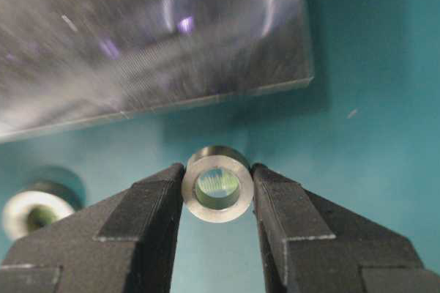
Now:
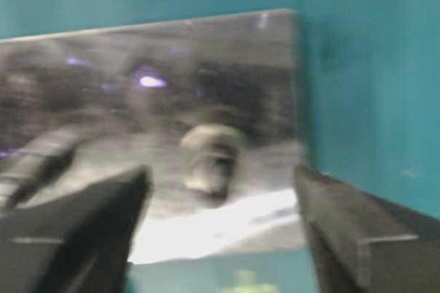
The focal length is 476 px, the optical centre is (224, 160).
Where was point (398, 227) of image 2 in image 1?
on the gripper
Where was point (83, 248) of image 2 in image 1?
on the gripper
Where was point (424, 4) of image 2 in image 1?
out of view
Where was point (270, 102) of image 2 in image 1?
out of view
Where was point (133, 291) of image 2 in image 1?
[84, 196]
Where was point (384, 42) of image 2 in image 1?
out of view
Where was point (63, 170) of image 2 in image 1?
out of view
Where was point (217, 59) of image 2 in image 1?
out of view
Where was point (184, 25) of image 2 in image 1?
out of view
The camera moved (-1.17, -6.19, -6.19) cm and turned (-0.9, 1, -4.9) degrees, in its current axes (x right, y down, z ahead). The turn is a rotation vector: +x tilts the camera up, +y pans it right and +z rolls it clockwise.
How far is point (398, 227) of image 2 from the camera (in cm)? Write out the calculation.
Same point in image 1: it moves with the camera, so can't triangulate
Estimated depth ≈ 9.6 cm
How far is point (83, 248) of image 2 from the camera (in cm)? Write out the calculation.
Same point in image 1: it moves with the camera, so can't triangulate
Estimated depth ≈ 9.9 cm
